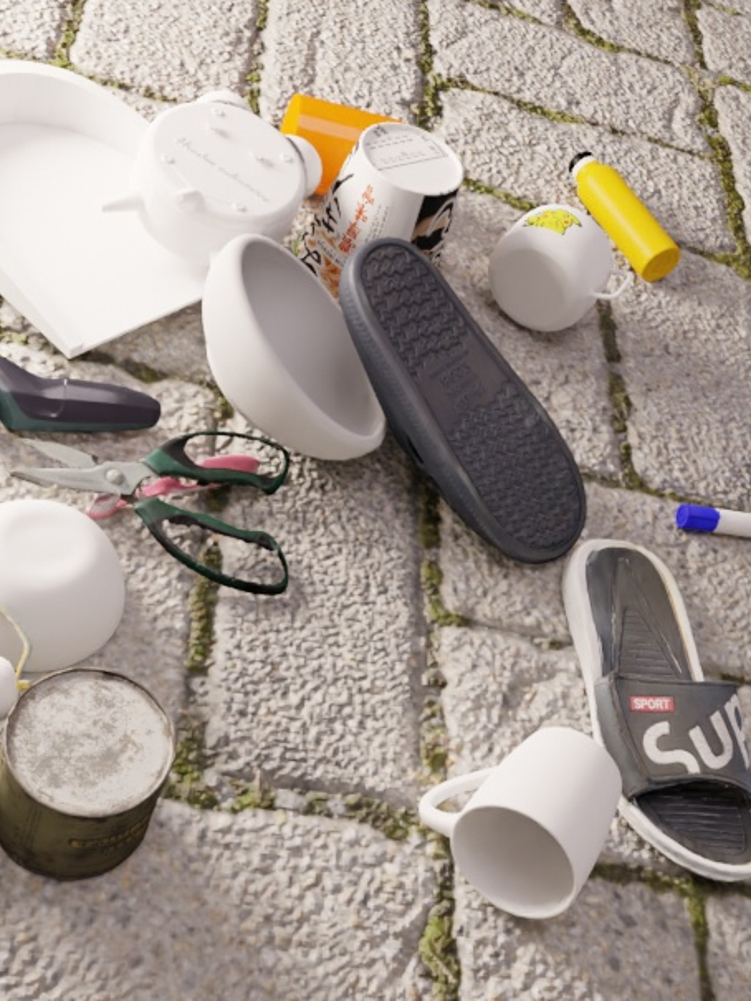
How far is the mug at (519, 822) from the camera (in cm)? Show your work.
Edges: (461, 875), (614, 762)
Actual size ≈ 11.5 cm
Size in the image = sqrt((614 - 461)^2 + (875 - 762)^2) = 190 px
Focal length ≈ 1520 px
Distance = focal length * actual size / size in the image = 1520 * 11.5 / 190 = 92.0 cm
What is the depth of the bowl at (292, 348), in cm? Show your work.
Edges: (235, 237), (328, 461)
Actual size ≈ 17.2 cm
Size in the image = sqrt((328 - 235)^2 + (461 - 237)^2) = 243 px
Distance = focal length * actual size / size in the image = 1520 * 17.2 / 243 = 107.6 cm
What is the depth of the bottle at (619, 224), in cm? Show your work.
Edges: (574, 156), (669, 273)
Actual size ≈ 14.0 cm
Size in the image = sqrt((669 - 574)^2 + (273 - 156)^2) = 151 px
Distance = focal length * actual size / size in the image = 1520 * 14.0 / 151 = 140.9 cm
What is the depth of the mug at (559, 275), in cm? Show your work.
Edges: (498, 305), (604, 231)
Actual size ≈ 10.8 cm
Size in the image = sqrt((604 - 498)^2 + (305 - 231)^2) = 129 px
Distance = focal length * actual size / size in the image = 1520 * 10.8 / 129 = 127.3 cm
